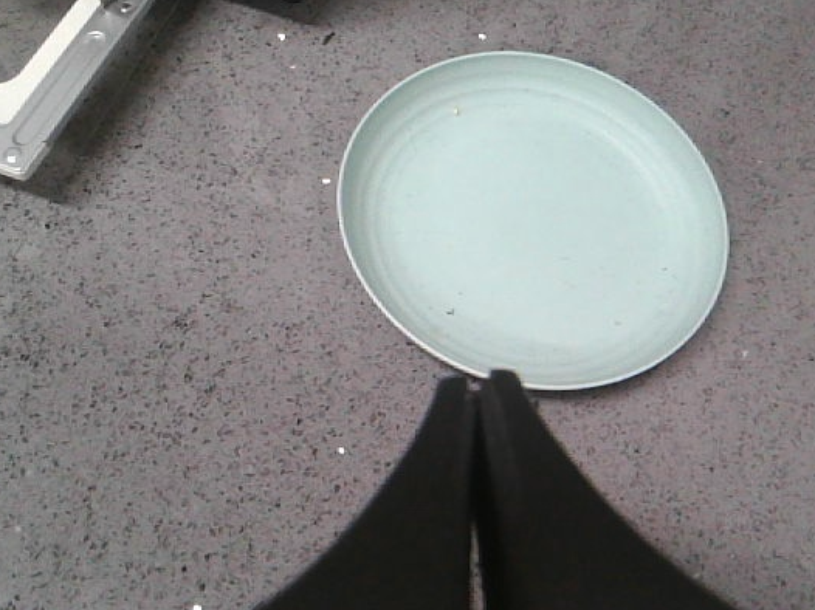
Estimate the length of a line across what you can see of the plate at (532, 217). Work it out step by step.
Real span: about 19.8 cm
Edge pixels: (341, 173), (725, 266)
Apparent span = sqrt((725 - 341)^2 + (266 - 173)^2) = 395 px
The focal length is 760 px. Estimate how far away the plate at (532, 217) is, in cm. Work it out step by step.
Depth = focal length * real span / apparent span = 760 * 19.8 / 395 = 38.1 cm
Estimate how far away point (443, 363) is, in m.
0.36
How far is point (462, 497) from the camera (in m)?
0.08
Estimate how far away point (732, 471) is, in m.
0.36
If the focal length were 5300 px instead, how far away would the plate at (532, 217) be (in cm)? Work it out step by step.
Depth = focal length * real span / apparent span = 5300 * 19.8 / 395 = 265.7 cm
